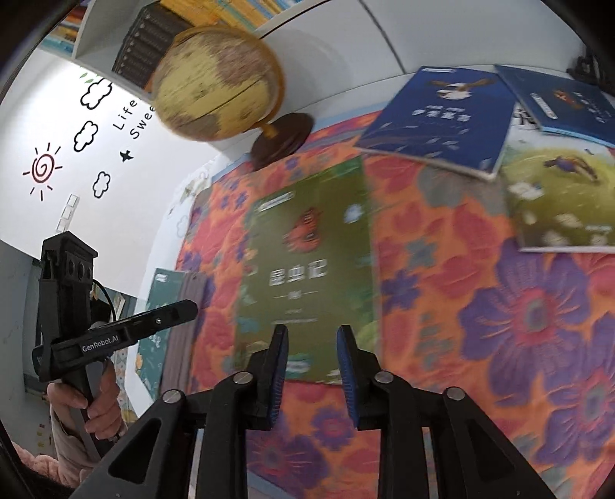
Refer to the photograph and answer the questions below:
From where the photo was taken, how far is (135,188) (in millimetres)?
1205

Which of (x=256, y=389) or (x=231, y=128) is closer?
(x=256, y=389)

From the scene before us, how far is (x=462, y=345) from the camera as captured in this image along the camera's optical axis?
13.3cm

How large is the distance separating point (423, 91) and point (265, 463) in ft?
1.573

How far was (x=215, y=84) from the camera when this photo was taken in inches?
7.69

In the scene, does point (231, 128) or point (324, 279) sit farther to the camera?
point (231, 128)

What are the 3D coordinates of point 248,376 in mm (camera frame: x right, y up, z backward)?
(-22, -37, -76)

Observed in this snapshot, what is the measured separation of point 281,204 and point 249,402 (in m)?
0.254

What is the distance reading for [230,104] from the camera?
227mm

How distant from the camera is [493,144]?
0.462ft

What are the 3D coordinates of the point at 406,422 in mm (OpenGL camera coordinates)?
(28, -44, -55)

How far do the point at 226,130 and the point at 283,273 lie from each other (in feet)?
0.708

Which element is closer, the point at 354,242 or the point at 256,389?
the point at 256,389

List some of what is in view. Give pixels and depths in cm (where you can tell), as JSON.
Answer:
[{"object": "globe", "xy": [218, 84], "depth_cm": 19.7}, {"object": "yellow-green book", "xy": [565, 200]}]

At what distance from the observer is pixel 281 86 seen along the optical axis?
0.827 ft

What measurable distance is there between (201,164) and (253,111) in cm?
166.8

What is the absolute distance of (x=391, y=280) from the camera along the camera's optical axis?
180mm

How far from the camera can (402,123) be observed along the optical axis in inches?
8.58
